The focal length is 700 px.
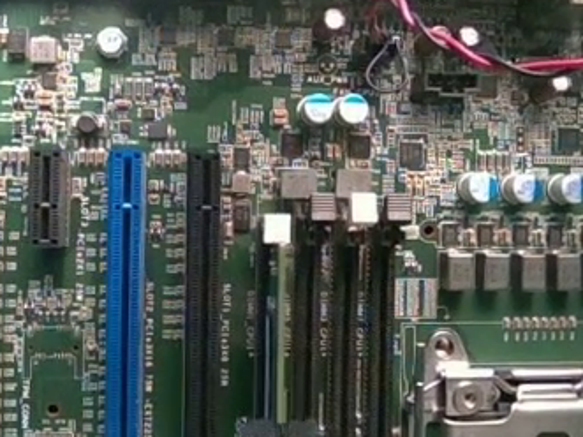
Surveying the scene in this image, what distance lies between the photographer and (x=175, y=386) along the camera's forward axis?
0.19 metres

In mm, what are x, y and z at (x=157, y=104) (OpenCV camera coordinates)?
(-37, -31, 187)

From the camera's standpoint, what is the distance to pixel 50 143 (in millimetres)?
183

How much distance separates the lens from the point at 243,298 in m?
0.19

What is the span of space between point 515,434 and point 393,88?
0.329ft

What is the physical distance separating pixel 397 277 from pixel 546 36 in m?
0.08

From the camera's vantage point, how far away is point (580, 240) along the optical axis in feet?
0.67

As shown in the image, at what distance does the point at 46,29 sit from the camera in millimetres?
182

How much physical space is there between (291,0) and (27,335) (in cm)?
11.7

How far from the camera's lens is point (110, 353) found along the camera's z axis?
0.18 m

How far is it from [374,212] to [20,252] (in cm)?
9.5

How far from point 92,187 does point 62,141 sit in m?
0.01

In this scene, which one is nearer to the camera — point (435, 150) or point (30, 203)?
point (30, 203)

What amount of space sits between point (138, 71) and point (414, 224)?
0.09 metres

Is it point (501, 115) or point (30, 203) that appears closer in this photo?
point (30, 203)

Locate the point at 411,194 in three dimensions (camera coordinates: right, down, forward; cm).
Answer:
(3.3, -0.7, 19.8)

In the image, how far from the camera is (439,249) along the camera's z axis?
0.20 meters

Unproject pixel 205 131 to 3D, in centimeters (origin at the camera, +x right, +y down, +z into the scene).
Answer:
(-2.4, -2.4, 18.9)

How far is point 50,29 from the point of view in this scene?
0.18m

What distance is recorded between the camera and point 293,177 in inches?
7.40
